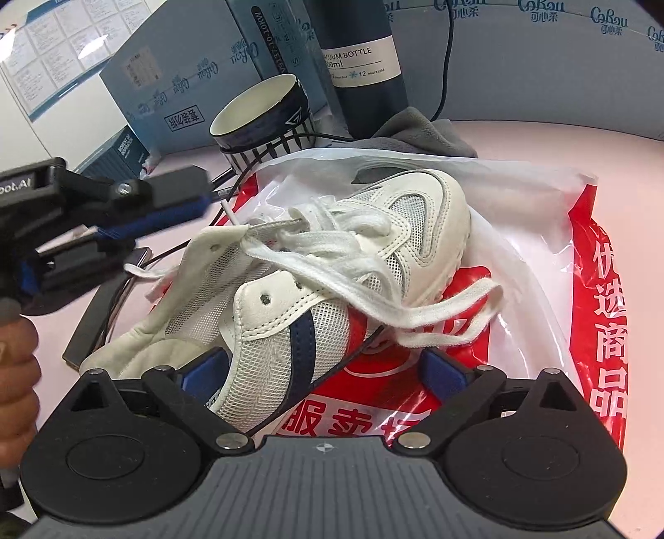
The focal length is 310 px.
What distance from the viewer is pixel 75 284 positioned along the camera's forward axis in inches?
5.14

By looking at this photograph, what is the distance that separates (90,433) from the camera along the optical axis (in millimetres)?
48

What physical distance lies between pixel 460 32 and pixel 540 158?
0.150m

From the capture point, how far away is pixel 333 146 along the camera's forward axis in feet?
0.861

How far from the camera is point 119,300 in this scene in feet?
0.924

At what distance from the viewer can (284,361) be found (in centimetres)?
9.7

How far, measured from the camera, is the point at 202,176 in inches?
4.99

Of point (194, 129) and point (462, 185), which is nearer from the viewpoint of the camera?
point (462, 185)

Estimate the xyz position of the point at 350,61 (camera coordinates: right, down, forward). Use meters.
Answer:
(0.024, -0.180, 0.213)

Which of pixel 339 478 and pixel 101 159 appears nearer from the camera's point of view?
pixel 339 478

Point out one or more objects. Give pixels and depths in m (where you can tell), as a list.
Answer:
- dark bowl (261,112)
- navy vacuum bottle (365,62): 0.211 m
- grey cloth (419,128): 0.208 m
- white shoe (374,232): 0.127 m

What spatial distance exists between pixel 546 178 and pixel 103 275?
28.8 cm

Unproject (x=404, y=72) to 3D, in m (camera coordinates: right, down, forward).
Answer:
(0.089, -0.221, 0.273)

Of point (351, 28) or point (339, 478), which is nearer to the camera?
point (339, 478)

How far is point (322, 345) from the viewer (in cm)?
10.5

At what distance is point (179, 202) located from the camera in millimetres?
120

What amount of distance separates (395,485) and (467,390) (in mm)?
39

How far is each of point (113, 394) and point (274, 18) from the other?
0.462m
